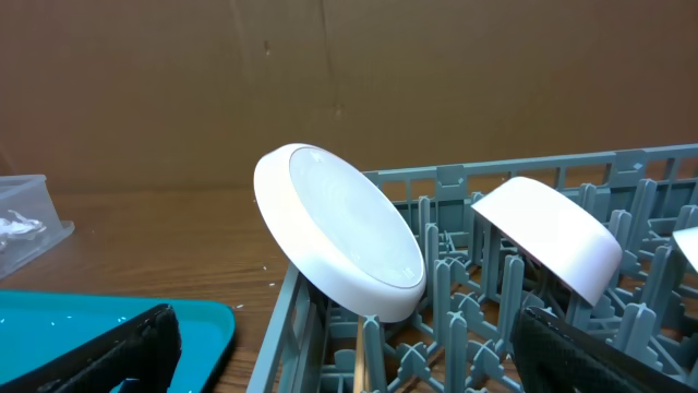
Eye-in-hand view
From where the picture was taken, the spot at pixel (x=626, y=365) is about 6.2 centimetres away.
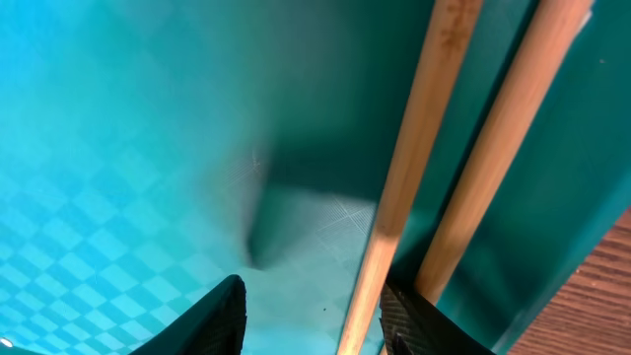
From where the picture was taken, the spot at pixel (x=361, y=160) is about 7.9 centimetres away.
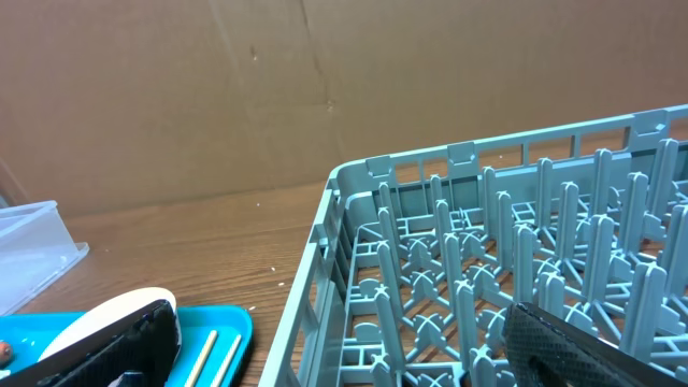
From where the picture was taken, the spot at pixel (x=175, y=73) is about 60.5 centimetres away.
